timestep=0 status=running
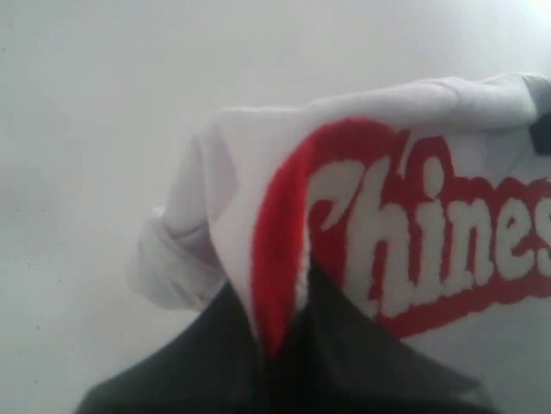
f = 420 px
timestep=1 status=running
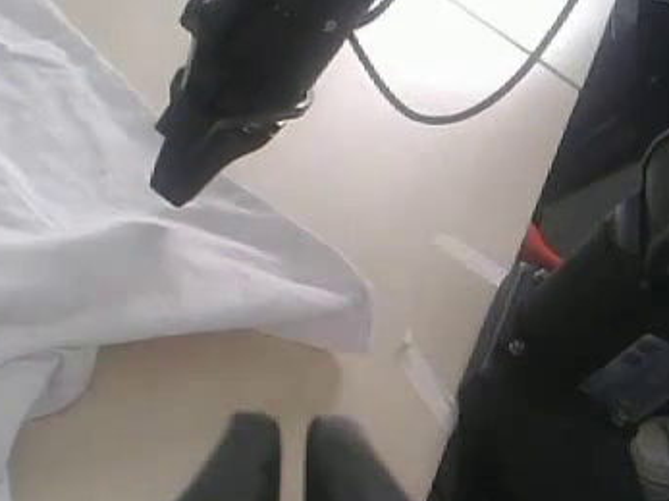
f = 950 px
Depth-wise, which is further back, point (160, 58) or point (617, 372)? Point (160, 58).
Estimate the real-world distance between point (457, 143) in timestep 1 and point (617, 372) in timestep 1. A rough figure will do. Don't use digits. Two hundred thirty-three millimetres.
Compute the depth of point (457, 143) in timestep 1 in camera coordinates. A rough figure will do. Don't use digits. Six hundred ninety-four millimetres.
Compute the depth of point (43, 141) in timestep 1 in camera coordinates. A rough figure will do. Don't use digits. Five hundred fifteen millimetres.
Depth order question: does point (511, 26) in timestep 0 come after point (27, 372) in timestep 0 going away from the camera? Yes.
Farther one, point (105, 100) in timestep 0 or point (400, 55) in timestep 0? Point (400, 55) in timestep 0.
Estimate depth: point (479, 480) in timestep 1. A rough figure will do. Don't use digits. Five hundred twenty-three millimetres.
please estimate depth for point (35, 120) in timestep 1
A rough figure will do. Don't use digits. Five hundred twenty-two millimetres.
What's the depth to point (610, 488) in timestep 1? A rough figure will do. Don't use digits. Five hundred thirty-nine millimetres.
